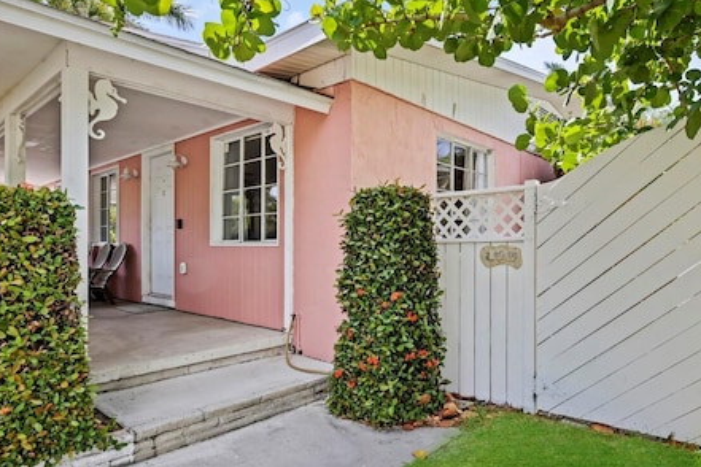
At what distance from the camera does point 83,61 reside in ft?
12.0

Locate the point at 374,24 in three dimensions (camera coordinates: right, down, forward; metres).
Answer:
(0.15, -1.24, 2.81)

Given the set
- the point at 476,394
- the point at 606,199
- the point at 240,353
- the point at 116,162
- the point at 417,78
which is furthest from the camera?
the point at 116,162

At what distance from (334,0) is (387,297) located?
207 cm

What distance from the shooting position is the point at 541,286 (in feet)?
11.5

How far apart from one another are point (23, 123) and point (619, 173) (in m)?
5.37

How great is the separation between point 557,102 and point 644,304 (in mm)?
5995

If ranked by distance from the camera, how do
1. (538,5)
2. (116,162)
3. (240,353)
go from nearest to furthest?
(538,5) < (240,353) < (116,162)

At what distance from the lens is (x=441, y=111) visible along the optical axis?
598cm

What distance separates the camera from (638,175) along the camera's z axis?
3.07 metres

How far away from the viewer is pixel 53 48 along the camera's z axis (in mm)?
3770

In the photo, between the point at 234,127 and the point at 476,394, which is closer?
the point at 476,394

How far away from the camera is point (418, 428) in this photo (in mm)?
3440

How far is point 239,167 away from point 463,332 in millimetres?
3609

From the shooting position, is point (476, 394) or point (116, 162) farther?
point (116, 162)

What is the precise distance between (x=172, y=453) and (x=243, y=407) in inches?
23.3

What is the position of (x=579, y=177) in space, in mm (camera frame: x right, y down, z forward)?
(1721, -422, 3357)

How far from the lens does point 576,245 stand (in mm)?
3340

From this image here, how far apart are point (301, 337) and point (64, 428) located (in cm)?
243

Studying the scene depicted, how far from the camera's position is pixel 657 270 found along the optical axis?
2970 millimetres

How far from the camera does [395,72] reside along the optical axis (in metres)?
5.25

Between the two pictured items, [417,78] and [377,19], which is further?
[417,78]

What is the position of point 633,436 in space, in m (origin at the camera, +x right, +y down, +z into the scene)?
(1.97, 1.41, 3.03)
